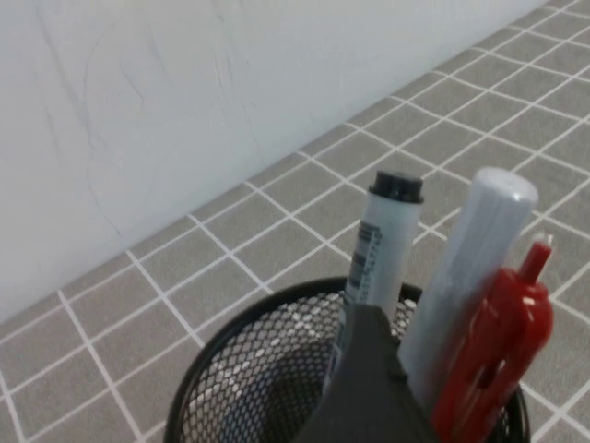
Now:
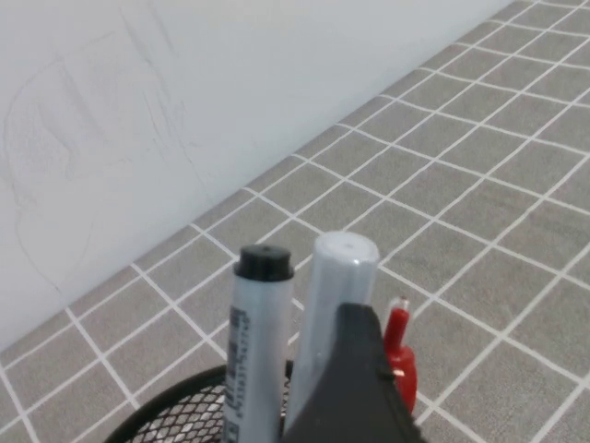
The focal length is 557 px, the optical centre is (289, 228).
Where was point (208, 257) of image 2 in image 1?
[263, 213]
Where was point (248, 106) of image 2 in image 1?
[308, 71]
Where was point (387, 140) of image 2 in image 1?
[440, 114]
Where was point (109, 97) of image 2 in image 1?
[183, 51]
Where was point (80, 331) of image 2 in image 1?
[141, 272]
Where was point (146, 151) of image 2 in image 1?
[211, 107]
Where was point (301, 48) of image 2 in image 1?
[363, 18]
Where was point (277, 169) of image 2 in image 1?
[329, 135]
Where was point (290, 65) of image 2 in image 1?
[351, 33]
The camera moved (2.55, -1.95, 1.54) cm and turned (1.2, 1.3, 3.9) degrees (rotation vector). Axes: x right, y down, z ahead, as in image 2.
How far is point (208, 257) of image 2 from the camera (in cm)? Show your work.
In image 1: (263, 213)
Lens distortion: small
Corrected for the turn = (263, 213) rotated by (-1.2, -1.3, -3.9) degrees = (250, 227)
Disparity in x = 250 - 208 = 42 px
Pixels from centre = 250 - 289 = -39 px
Depth = (focal length · move right - pixels from centre · move ahead) / disparity = (557 · 2.55 - (-39) · 1.54) / 42 = (1420.35 - (-60.06)) / 42 = 1480.41 / 42 = 35.2 cm
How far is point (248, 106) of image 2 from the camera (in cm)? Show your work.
In image 1: (308, 71)
Lens distortion: small
Corrected for the turn = (308, 71) rotated by (-1.2, -1.3, -3.9) degrees = (285, 83)
Disparity in x = 285 - 248 = 37 px
Pixels from centre = 285 - 289 = -4 px
Depth = (focal length · move right - pixels from centre · move ahead) / disparity = (557 · 2.55 - (-4) · 1.54) / 37 = (1420.35 - (-6.16)) / 37 = 1426.51 / 37 = 38.6 cm
